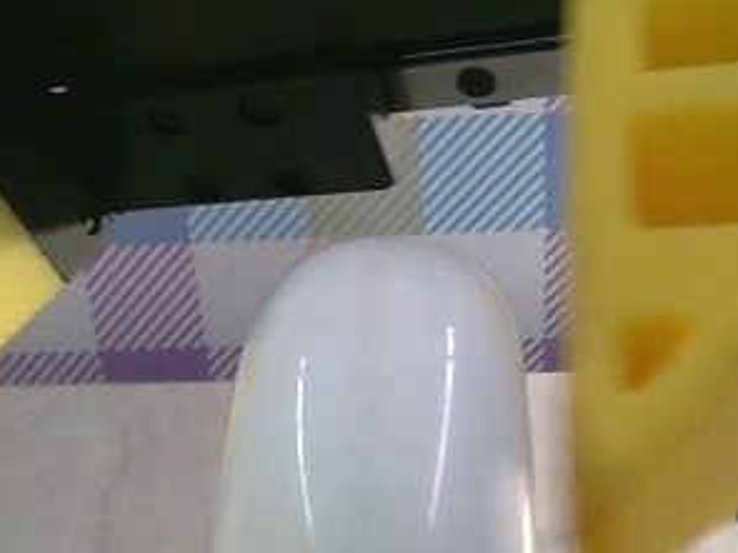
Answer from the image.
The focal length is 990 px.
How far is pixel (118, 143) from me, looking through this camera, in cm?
The camera is separated from pixel (118, 143) by 15.8cm.
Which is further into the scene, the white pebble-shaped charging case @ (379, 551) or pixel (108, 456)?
Of the white pebble-shaped charging case @ (379, 551) and pixel (108, 456), the one with the larger depth is pixel (108, 456).
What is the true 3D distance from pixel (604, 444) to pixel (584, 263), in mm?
Going straight from pixel (604, 444) to pixel (584, 263) covers 13mm.
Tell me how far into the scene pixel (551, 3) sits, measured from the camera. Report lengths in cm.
Relative to the camera, pixel (551, 3) sits at a depth of 12.6cm.
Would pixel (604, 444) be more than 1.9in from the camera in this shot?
Yep
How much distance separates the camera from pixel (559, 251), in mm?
The range from the camera to pixel (559, 251) is 724mm.
